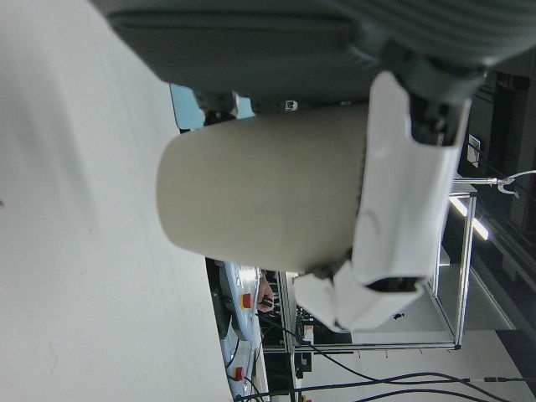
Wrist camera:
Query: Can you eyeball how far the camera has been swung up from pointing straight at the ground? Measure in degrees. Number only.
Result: 82
